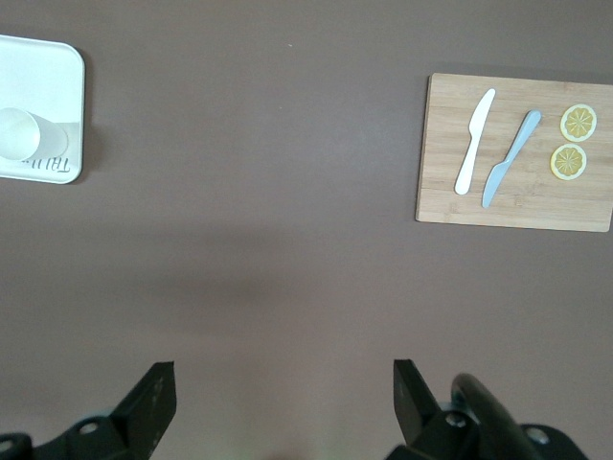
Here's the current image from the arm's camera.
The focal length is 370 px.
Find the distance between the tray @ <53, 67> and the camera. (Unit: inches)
23.0 in

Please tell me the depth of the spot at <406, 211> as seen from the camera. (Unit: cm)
63.2 cm

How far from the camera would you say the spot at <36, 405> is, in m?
0.670 m

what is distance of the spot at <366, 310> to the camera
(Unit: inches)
25.8 in

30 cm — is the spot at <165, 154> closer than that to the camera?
No

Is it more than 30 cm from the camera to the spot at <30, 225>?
Yes

